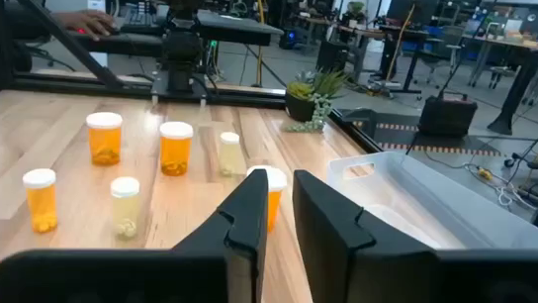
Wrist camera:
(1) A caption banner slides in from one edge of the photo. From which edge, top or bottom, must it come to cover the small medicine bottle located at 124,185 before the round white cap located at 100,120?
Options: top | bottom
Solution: bottom
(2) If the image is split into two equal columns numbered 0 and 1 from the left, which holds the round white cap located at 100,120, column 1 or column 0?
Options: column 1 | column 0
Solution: column 0
